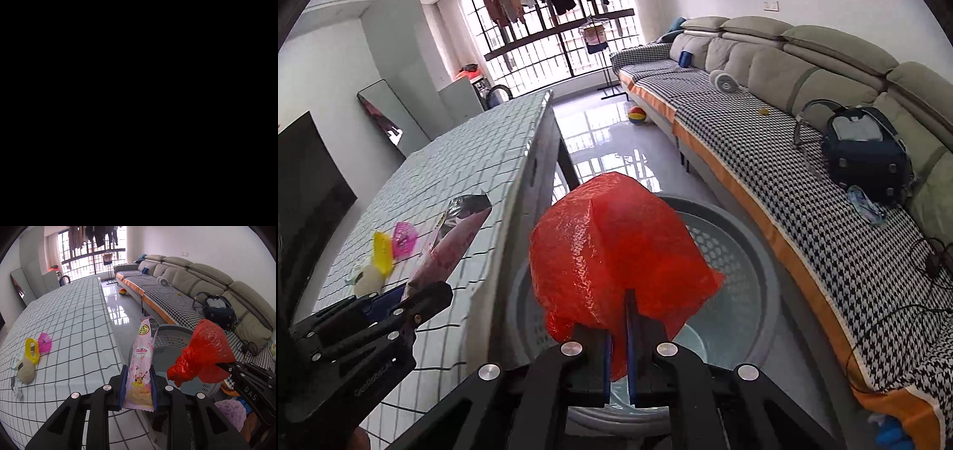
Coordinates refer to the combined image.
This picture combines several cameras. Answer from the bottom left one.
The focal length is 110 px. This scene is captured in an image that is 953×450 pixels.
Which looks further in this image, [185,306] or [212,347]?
[185,306]

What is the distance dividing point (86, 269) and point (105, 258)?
93.3 centimetres

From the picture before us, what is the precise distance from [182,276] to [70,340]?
1.58m

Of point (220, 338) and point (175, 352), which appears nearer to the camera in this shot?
point (220, 338)

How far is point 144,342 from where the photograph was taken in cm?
12.4

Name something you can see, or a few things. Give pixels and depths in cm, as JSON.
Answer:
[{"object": "grey basket", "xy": [174, 336], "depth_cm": 35.4}, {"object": "pink snack wrapper", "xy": [142, 361], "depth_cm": 10.9}]

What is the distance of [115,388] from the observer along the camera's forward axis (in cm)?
7.8

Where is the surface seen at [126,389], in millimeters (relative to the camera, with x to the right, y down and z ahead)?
(-11, 45, 91)

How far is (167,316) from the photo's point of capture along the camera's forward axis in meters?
0.94

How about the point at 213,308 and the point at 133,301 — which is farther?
the point at 133,301

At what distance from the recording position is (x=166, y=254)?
176.9cm

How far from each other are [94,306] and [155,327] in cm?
32.7

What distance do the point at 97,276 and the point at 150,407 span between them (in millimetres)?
3975

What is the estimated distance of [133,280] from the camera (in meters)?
1.54

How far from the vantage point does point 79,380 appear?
0.582 feet

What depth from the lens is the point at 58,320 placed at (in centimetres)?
32.4

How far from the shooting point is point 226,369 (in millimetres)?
107

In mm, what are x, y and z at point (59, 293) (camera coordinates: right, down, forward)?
(-593, -357, 569)
